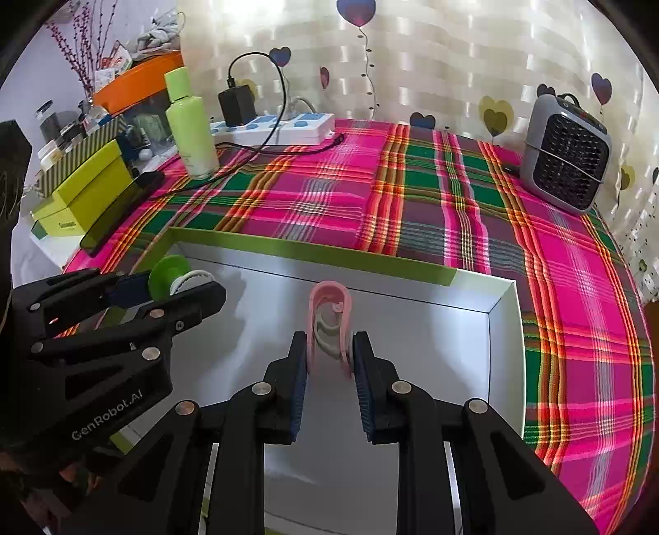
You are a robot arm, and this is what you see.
Taking point (377, 169) as the reference, point (307, 151) is farther away by 4 cm.
Given point (258, 138) and point (262, 203), the farther one from the lens is point (258, 138).
Point (287, 173) is at a depth of 26 cm.
For point (439, 179) versus point (351, 477), closer to the camera is point (351, 477).
